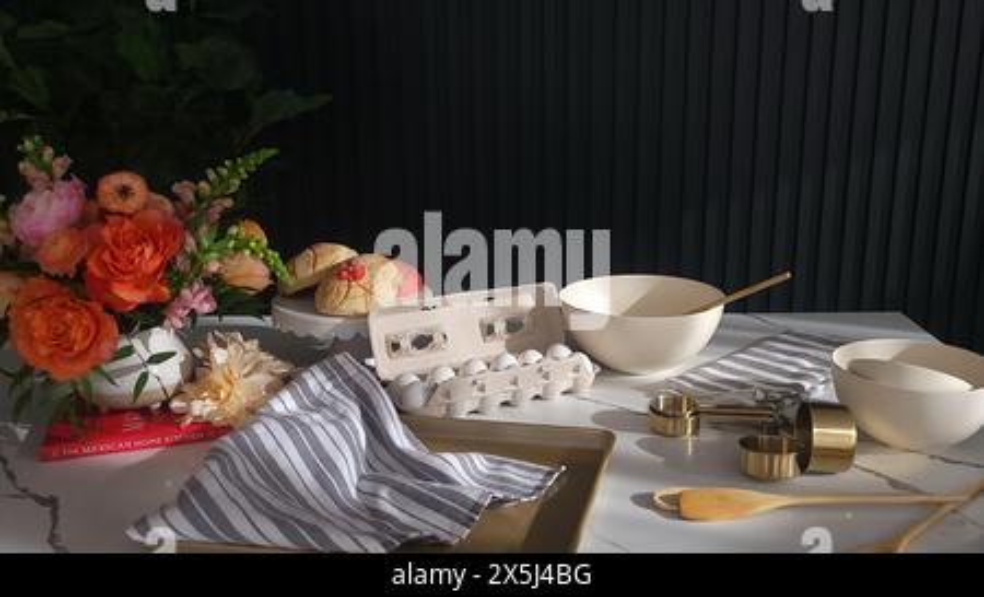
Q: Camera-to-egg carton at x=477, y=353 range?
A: about 2.06 meters
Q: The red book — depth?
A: about 1.87 meters
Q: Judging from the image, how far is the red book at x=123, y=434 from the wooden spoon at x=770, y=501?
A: about 0.76 meters
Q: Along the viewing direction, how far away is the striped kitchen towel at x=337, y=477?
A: about 1.73 meters
